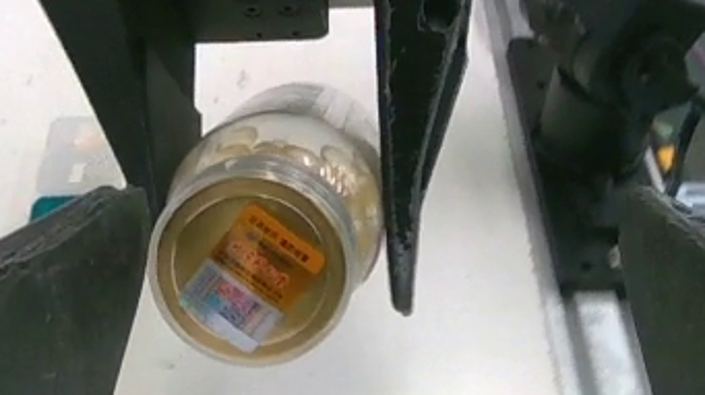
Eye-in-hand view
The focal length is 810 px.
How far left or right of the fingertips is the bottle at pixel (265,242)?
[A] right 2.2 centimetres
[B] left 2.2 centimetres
B
